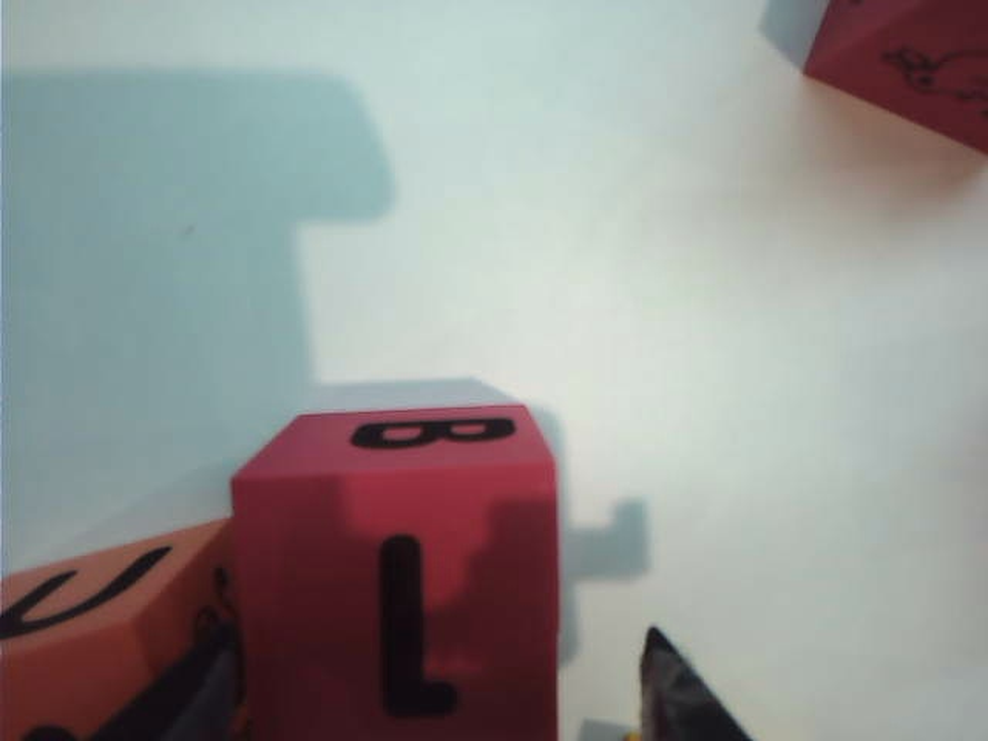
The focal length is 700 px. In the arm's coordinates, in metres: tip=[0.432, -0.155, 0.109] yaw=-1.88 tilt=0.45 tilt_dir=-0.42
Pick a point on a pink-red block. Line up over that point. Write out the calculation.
Pink-red block: pixel (399, 578)
Going straight down, the gripper lands at: (443, 606)
Offset right in the image ≈ -0.007 m
Offset up in the image ≈ 0.004 m
Image right, in the arm's axes = (cos(yaw), sin(yaw)) = (cos(-1.88), sin(-1.88)) = (-0.304, -0.953)
Image up, in the arm's axes = (-sin(yaw), cos(yaw)) = (0.953, -0.304)
Move = offset right * image right + offset up * image up = -0.007 * (-0.304, -0.953) + 0.004 * (0.953, -0.304) = (0.006, 0.005) m
Goal = tip + move = (0.432, -0.155) + (0.006, 0.005) = (0.438, -0.150) m
Distance to move = sqrt(0.006^2 + 0.005^2) = 0.008 m
Lined up already (within 0.02 m)? 0.008 < 0.02, so yes
